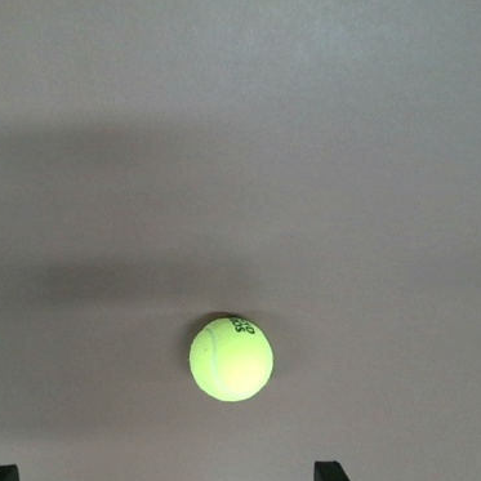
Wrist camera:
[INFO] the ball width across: 68 millimeters
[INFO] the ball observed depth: 382 millimeters
